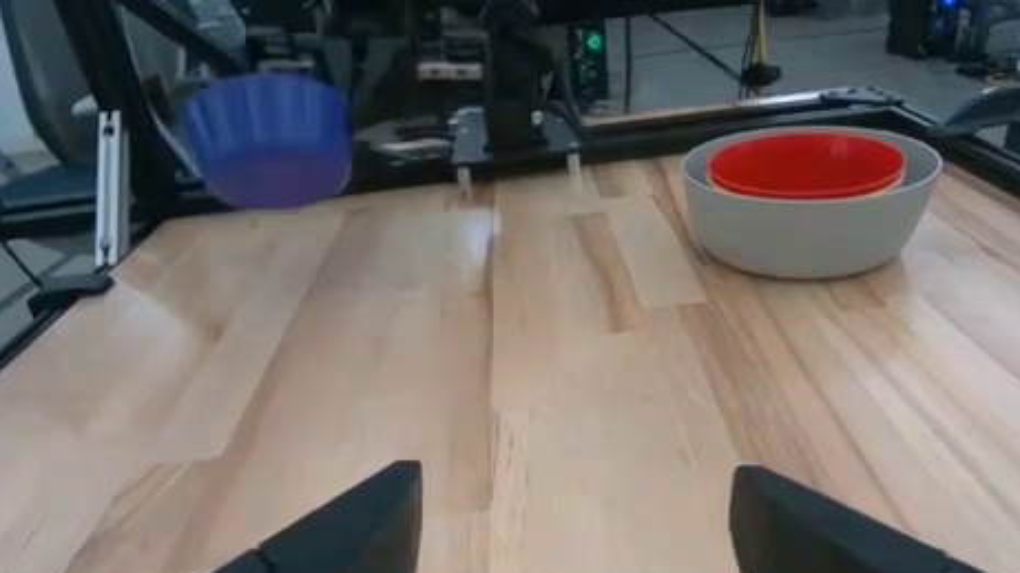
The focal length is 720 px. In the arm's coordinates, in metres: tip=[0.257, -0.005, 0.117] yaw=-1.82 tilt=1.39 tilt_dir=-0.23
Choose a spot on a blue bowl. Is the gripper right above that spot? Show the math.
Blue bowl: at (273, 136)
Going straight down, the gripper lands: below the image
Offset right in the image: about -0.169 m
Offset up in the image: about 0.367 m
Image right, in the arm's axes = (cos(yaw), sin(yaw)) = (cos(-1.82), sin(-1.82)) = (-0.247, -0.969)
Image up, in the arm's axes = (-sin(yaw), cos(yaw)) = (0.969, -0.247)
Move = offset right * image right + offset up * image up = -0.169 * (-0.247, -0.969) + 0.367 * (0.969, -0.247) = (0.397, 0.073) m
Goal = tip + move = (0.257, -0.005) + (0.397, 0.073) = (0.654, 0.068) m
Length of the move = sqrt(0.397^2 + 0.073^2) = 0.404 m
Lined up (within 0.02 m)? 0.404 >= 0.02, so no
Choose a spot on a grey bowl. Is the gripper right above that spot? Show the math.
Grey bowl: at (806, 209)
Going straight down, the gripper lands: below the image
Offset right in the image: about 0.144 m
Offset up in the image: about 0.319 m
Image right, in the arm's axes = (cos(yaw), sin(yaw)) = (cos(-1.82), sin(-1.82)) = (-0.247, -0.969)
Image up, in the arm's axes = (-sin(yaw), cos(yaw)) = (0.969, -0.247)
Move = offset right * image right + offset up * image up = 0.144 * (-0.247, -0.969) + 0.319 * (0.969, -0.247) = (0.274, -0.218) m
Goal = tip + move = (0.257, -0.005) + (0.274, -0.218) = (0.531, -0.223) m
Length of the move = sqrt(0.274^2 + (-0.218)^2) = 0.350 m
Lined up (within 0.02 m)? 0.350 >= 0.02, so no
